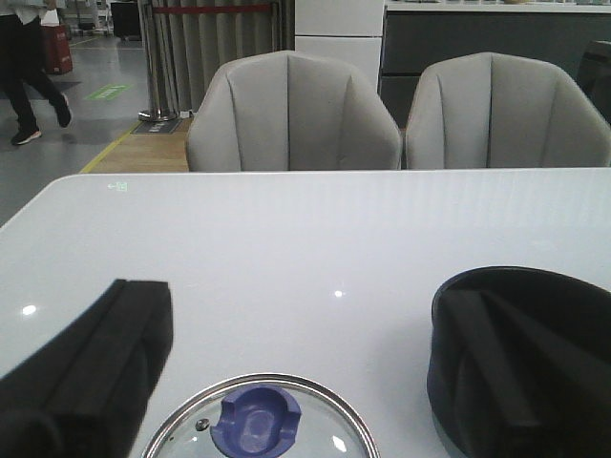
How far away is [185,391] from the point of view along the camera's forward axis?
40.6cm

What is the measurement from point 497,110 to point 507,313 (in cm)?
120.1

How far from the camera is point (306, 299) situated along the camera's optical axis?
526mm

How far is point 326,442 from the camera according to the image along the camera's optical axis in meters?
0.362

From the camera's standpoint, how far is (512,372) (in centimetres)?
8.9

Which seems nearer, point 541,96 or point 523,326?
point 523,326

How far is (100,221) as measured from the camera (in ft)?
2.238

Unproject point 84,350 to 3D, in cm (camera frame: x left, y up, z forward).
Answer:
(4.2, -2.7, 8.8)

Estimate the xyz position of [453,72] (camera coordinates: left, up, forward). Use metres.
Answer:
(-0.365, 0.336, 1.166)

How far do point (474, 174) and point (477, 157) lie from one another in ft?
1.142

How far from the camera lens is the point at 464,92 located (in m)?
1.169

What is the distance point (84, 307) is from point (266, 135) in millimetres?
715

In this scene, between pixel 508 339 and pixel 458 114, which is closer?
pixel 508 339

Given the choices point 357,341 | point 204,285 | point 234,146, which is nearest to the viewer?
point 357,341

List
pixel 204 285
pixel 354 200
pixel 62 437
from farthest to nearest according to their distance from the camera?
pixel 354 200 > pixel 204 285 > pixel 62 437

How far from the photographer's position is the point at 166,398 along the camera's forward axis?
1.311 ft

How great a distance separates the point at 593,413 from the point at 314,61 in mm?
1154

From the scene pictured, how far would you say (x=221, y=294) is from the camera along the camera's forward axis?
534 millimetres

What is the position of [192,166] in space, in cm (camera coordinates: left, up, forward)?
(25.4, 9.2, 104.5)

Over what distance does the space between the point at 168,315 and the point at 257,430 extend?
234 mm

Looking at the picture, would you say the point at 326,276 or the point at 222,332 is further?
the point at 326,276

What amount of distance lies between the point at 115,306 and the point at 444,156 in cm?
114.5

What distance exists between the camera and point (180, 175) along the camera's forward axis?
0.849 m
